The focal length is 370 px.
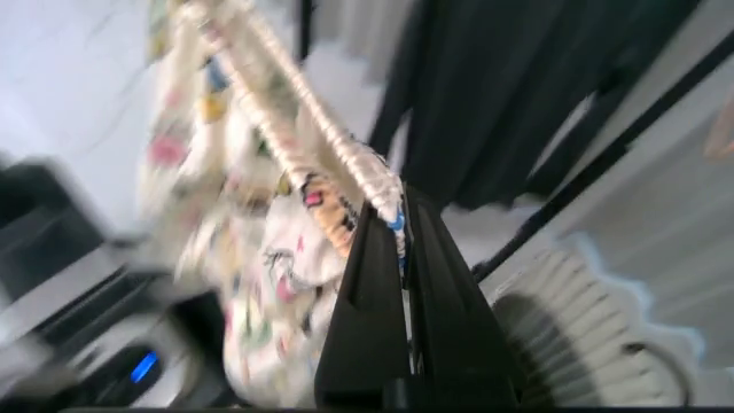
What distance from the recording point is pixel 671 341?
1.24 m

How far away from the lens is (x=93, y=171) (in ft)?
3.83

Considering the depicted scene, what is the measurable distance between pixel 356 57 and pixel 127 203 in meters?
1.10

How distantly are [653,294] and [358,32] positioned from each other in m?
1.50

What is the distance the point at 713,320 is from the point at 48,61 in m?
2.46

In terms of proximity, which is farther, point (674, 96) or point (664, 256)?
point (664, 256)

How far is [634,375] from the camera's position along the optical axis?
2.184ft

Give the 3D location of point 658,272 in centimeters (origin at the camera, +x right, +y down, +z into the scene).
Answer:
(97.5, 21.0, 120.6)

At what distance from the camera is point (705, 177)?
0.96m

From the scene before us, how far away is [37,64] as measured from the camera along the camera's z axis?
52.66 inches

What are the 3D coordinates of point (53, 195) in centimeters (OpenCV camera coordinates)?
(-47.8, -2.0, 56.3)

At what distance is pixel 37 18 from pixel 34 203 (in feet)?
4.66

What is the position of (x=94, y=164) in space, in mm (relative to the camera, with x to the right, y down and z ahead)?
(-867, -142, 1181)

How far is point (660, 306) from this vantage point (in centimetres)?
125.0

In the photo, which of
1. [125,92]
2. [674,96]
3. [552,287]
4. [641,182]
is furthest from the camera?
[125,92]

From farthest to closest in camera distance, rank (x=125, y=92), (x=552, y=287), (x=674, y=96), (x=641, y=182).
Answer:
(x=125, y=92)
(x=641, y=182)
(x=552, y=287)
(x=674, y=96)

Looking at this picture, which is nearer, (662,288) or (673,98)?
(673,98)

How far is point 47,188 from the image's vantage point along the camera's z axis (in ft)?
1.85

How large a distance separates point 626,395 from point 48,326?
37.43 inches

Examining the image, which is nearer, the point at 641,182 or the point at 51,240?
the point at 51,240

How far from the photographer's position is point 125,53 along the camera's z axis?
1455 mm

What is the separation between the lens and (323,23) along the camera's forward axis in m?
1.66

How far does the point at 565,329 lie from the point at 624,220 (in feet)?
1.93
